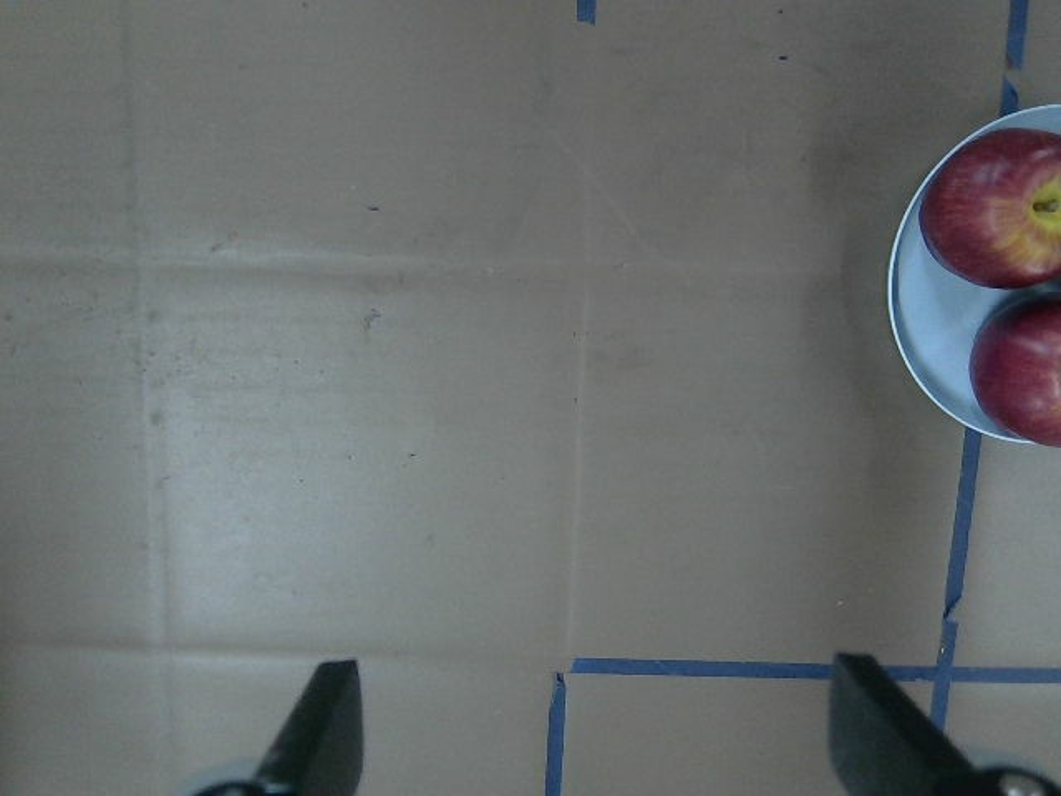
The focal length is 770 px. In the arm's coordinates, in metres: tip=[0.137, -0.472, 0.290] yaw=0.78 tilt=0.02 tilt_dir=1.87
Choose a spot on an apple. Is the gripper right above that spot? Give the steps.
Apple: pixel (992, 198)
Going straight down, the gripper lands at: (553, 459)
Offset right in the picture ≈ 0.206 m
Offset up in the picture ≈ 0.130 m
Picture right, in the arm's axes = (cos(yaw), sin(yaw)) = (cos(0.78), sin(0.78)) = (0.711, 0.703)
Picture up, in the arm's axes = (-sin(yaw), cos(yaw)) = (-0.703, 0.711)
Move = offset right × picture right + offset up × picture up = 0.206 × (0.711, 0.703) + 0.130 × (-0.703, 0.711) = (0.055, 0.237) m
Target = tip + move = (0.137, -0.472) + (0.055, 0.237) = (0.192, -0.235) m
Distance to move = √(0.055² + 0.237²) = 0.243 m
Lined up (within 0.02 m)? 0.243 ≥ 0.02, so no
